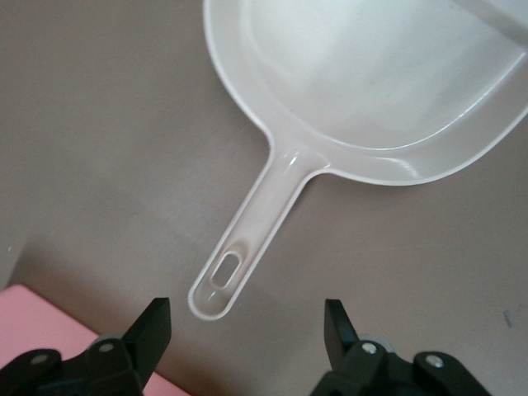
<question>The bin seen at column 32, row 308 on the left side of the tool? Answer yes or no.</question>
<answer>yes</answer>
<question>how far forward along the approach axis is the bin seen at column 32, row 308 relative to the finger tips
[cm]</question>
<answer>17.5</answer>
